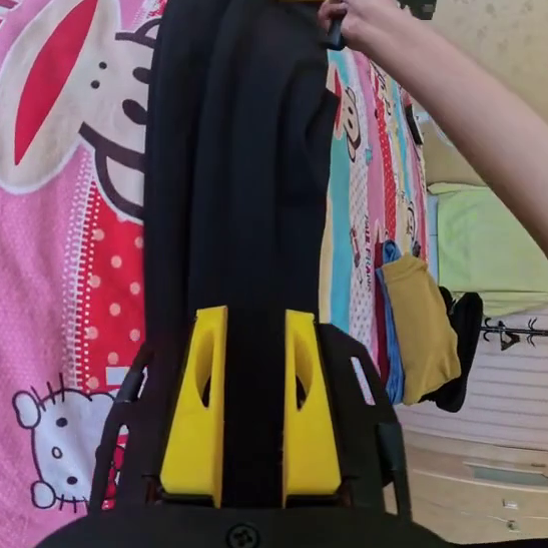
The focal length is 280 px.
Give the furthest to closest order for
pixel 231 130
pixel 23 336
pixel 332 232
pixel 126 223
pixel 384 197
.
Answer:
1. pixel 384 197
2. pixel 332 232
3. pixel 231 130
4. pixel 126 223
5. pixel 23 336

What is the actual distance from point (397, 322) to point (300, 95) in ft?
1.59

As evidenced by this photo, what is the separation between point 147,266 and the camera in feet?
0.65

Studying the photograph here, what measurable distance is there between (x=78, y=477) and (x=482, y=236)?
97.66 inches

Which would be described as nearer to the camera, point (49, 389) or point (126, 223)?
point (49, 389)

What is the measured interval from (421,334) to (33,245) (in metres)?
0.69

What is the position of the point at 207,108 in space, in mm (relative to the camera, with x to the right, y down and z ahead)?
(-62, -164, 250)

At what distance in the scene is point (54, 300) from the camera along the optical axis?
147mm

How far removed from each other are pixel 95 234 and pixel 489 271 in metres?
2.42

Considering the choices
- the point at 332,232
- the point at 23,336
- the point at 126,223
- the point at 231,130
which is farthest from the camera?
the point at 332,232

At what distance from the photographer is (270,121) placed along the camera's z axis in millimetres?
291

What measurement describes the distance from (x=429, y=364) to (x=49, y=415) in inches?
27.52

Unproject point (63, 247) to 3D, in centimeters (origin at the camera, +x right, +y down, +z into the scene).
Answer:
(-13.9, -2.2, 15.7)

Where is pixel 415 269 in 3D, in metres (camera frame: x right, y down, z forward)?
(0.329, -0.017, 0.618)

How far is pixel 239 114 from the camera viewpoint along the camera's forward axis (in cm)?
27.3

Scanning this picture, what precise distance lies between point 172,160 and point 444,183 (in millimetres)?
2368

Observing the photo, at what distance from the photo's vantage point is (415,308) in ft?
1.99

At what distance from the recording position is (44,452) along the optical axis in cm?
11.7

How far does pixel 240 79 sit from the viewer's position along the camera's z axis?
0.909 ft

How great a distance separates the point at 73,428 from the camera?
138 mm

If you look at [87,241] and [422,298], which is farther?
[422,298]

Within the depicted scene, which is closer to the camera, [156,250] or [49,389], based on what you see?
[49,389]

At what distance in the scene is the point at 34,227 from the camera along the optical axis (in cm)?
14.1
